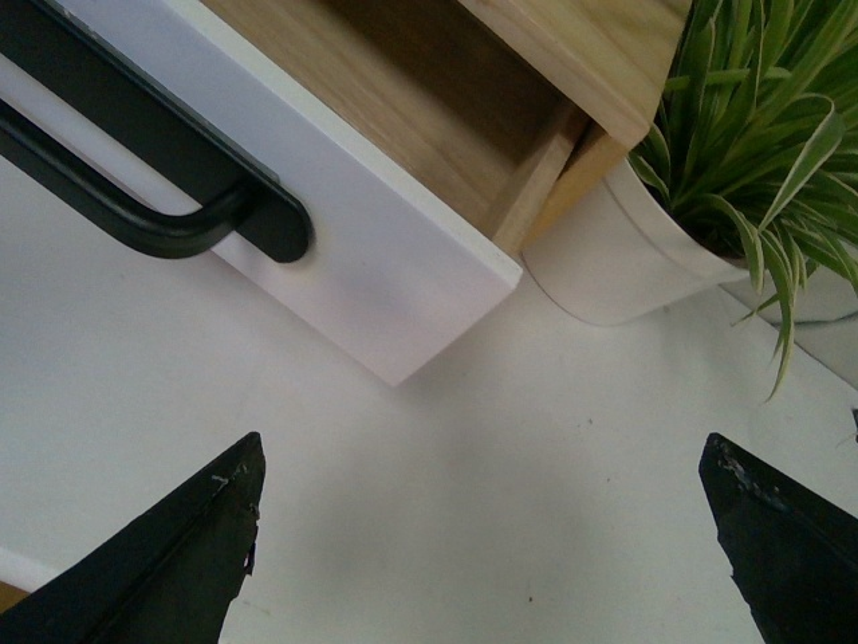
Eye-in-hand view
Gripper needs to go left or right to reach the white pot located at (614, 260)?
From what I can see, right.
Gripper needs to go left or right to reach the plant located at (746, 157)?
From what I can see, right.
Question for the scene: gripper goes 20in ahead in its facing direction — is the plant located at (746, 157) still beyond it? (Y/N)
N
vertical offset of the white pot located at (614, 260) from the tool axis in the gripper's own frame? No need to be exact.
Shift 8cm down.
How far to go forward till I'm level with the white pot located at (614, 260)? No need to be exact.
That'd be 28cm.
